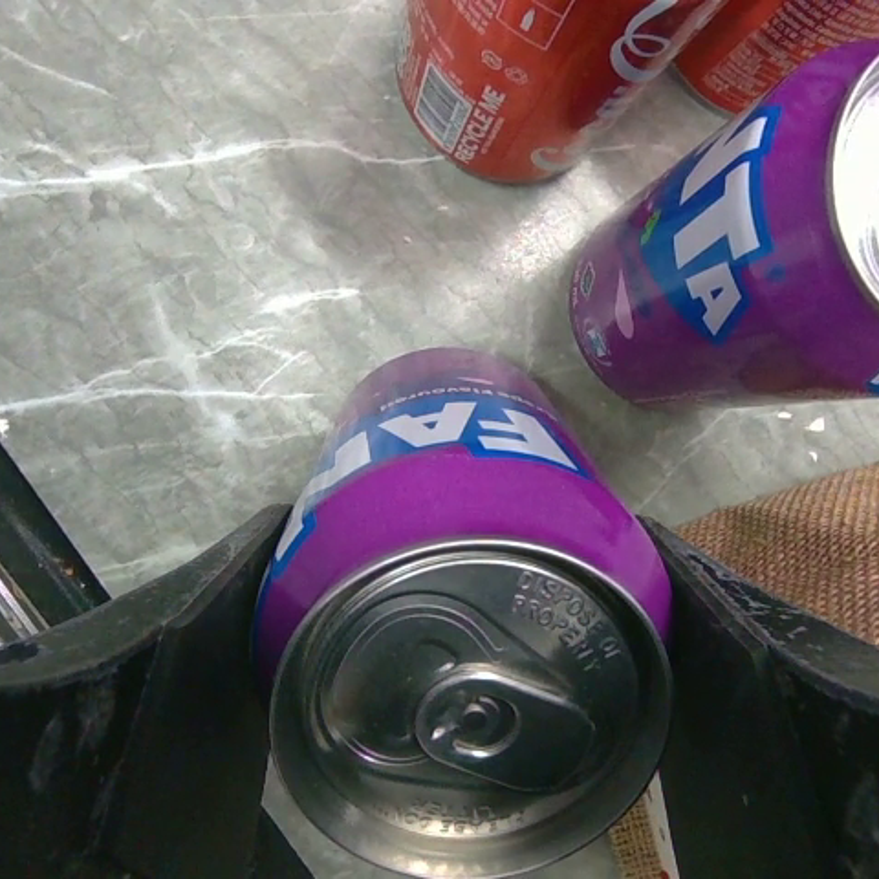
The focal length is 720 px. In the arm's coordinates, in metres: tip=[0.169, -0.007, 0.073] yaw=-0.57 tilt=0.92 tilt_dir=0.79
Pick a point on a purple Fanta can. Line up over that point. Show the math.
Purple Fanta can: at (857, 242)
Going straight down, the gripper lands at: (482, 534)
Error right in the picture: about 0.047 m
Error up in the picture: about 0.050 m
Picture right, in the arm's axes = (cos(yaw), sin(yaw)) = (cos(-0.57), sin(-0.57)) = (0.842, -0.540)
Picture up, in the arm's axes = (-sin(yaw), cos(yaw)) = (0.540, 0.842)
Move = error right * picture right + error up * picture up = 0.047 * (0.842, -0.540) + 0.050 * (0.540, 0.842) = (0.067, 0.017) m
Target = tip + move = (0.169, -0.007) + (0.067, 0.017) = (0.236, 0.010) m
Length of the move = sqrt(0.067^2 + 0.017^2) = 0.069 m
Lined up before moving (within 0.02 m)? 0.069 >= 0.02, so no
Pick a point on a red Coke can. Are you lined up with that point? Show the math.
Red Coke can: at (511, 83)
Going straight down, the gripper lands at: (482, 534)
Error right in the picture: about 0.007 m
Error up in the picture: about 0.097 m
Picture right, in the arm's axes = (cos(yaw), sin(yaw)) = (cos(-0.57), sin(-0.57)) = (0.842, -0.540)
Picture up, in the arm's axes = (-sin(yaw), cos(yaw)) = (0.540, 0.842)
Move = error right * picture right + error up * picture up = 0.007 * (0.842, -0.540) + 0.097 * (0.540, 0.842) = (0.058, 0.078) m
Target = tip + move = (0.169, -0.007) + (0.058, 0.078) = (0.227, 0.071) m
Length of the move = sqrt(0.058^2 + 0.078^2) = 0.097 m
Lined up (within 0.02 m)? 0.097 >= 0.02, so no
